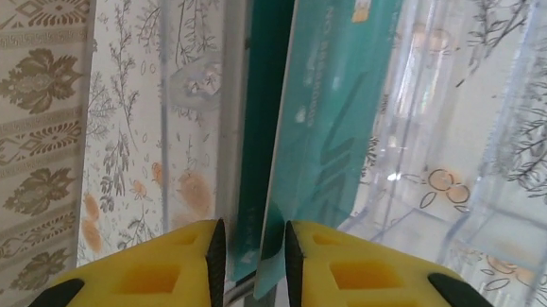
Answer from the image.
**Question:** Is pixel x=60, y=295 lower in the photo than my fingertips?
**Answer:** Yes

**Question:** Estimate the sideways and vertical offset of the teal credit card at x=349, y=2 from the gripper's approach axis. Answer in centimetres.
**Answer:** Right: 2.0 centimetres, then up: 5.6 centimetres

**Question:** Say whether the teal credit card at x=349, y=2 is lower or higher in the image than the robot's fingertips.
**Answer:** Higher

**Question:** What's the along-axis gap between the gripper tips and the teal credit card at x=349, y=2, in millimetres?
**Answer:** 13 millimetres

